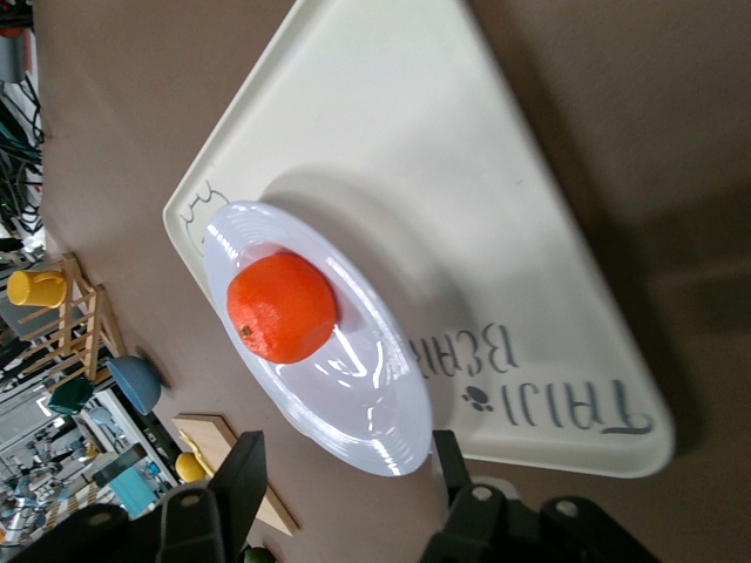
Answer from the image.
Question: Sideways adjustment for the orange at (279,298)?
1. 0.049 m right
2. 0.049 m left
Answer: 2

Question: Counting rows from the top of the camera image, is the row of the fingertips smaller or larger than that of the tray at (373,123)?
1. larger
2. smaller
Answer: 1

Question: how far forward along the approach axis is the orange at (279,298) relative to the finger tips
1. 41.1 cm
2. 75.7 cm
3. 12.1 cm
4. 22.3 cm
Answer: 3

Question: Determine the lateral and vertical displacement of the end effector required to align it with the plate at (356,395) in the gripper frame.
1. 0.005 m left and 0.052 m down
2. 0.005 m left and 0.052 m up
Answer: 1

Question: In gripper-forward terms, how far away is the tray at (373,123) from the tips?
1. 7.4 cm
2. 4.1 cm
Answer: 1

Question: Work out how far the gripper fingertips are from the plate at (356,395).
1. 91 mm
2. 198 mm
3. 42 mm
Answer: 2

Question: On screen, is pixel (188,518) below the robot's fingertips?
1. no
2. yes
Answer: 2

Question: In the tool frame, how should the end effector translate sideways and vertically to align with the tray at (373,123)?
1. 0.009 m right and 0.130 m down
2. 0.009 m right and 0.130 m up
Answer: 2

